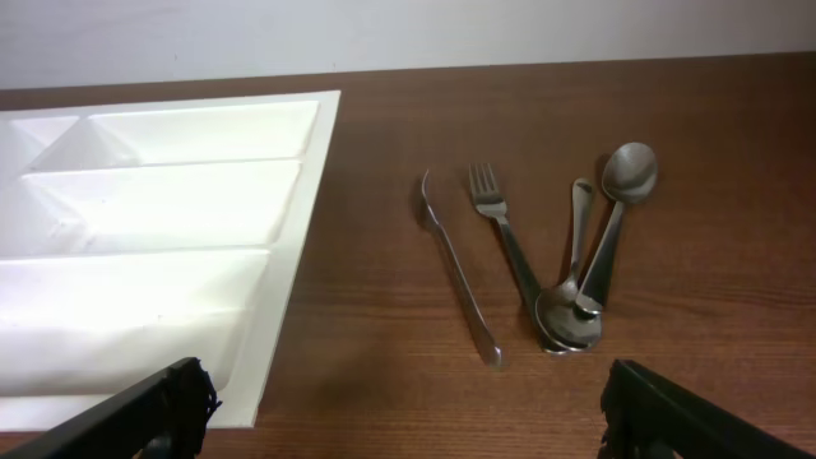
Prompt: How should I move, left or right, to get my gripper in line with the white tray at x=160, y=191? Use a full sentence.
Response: The side of the gripper that the white tray at x=160, y=191 is on is the left.

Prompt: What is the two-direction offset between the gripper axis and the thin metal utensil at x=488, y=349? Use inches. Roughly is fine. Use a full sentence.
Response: The in-plane displacement from the gripper axis to the thin metal utensil at x=488, y=349 amounts to 2in to the right and 4in down.

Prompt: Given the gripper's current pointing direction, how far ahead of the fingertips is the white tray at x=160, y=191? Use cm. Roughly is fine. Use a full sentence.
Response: Projected onto the approach axis, the distance from the fingertips to the white tray at x=160, y=191 comes to 27cm.

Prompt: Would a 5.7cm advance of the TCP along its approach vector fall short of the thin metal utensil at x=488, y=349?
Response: yes

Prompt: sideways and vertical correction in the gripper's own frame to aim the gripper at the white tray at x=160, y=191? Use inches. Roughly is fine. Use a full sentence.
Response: To center the white tray at x=160, y=191 on the tool axis, the gripper moves 9in to the left and 2in down.

